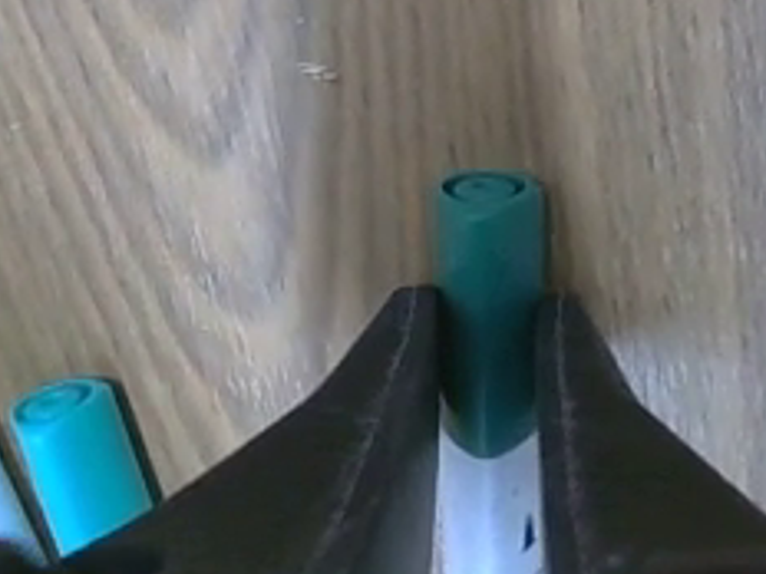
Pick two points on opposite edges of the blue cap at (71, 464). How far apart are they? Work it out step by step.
Actual size ≈ 1.2 cm
Endpoints: (29, 479), (129, 444)
Apparent size = √((129 − 29)² + (479 − 444)²) = 106 px
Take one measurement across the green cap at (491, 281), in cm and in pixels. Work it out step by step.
Actual size ≈ 3.1 cm
Endpoints: (491, 173), (491, 453)
Apparent size = 453 − 173 = 280 px
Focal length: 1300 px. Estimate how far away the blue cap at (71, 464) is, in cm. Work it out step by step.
Distance = focal length × actual size / apparent size = 1300 × 1.2 / 106 = 14.7 cm
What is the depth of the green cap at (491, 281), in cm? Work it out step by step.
Distance = focal length × actual size / apparent size = 1300 × 3.1 / 280 = 14.4 cm
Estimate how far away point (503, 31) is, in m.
0.141
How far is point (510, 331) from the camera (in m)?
0.142
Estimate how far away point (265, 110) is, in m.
0.146
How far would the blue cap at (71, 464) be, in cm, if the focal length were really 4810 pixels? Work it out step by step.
Distance = focal length × actual size / apparent size = 4810 × 1.2 / 106 = 54.5 cm
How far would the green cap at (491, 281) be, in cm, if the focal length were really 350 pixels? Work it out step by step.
Distance = focal length × actual size / apparent size = 350 × 3.1 / 280 = 3.9 cm
